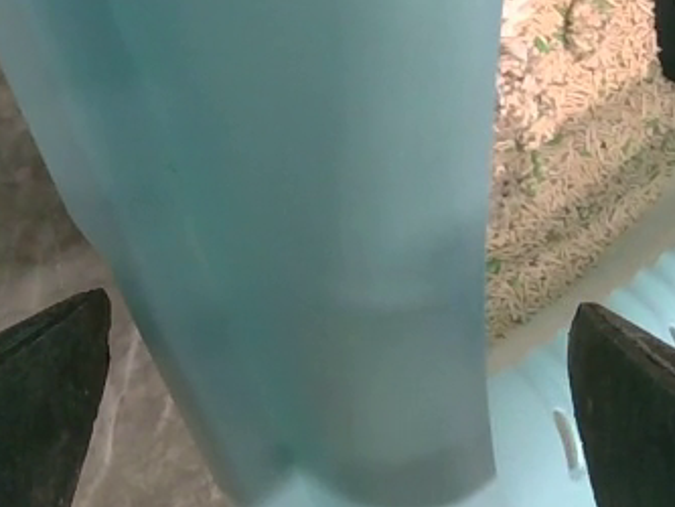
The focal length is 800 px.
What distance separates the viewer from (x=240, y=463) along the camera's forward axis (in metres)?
0.149

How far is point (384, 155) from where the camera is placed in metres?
0.102

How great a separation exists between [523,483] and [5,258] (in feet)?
0.477

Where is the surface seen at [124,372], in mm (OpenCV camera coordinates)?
(-63, 35, 238)

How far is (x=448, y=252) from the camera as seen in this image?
114 millimetres

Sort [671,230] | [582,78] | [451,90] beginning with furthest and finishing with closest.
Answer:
[582,78] > [671,230] > [451,90]

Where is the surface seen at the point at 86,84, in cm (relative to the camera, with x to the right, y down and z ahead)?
(-3.5, -2.4, 11.2)

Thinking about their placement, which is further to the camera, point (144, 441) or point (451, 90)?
point (144, 441)

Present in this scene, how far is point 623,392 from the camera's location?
0.377 feet

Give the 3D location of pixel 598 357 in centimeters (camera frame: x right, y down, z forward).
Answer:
(4.2, 1.7, 12.6)

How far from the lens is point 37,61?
0.366 feet

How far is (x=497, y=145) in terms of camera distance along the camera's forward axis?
0.980 feet

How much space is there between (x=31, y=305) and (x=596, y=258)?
9.39 inches

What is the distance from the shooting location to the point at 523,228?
0.318 meters

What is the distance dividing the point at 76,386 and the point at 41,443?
0.015 meters

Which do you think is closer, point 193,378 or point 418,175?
point 418,175

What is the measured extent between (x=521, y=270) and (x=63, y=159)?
233 millimetres

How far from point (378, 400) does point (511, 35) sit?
0.200 meters

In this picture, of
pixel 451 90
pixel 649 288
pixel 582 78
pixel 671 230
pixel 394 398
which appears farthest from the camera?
pixel 582 78

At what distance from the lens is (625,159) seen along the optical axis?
0.347 meters

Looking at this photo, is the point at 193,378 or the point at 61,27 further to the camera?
the point at 193,378

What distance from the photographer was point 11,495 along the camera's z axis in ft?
0.372

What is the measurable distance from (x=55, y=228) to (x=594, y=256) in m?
0.232
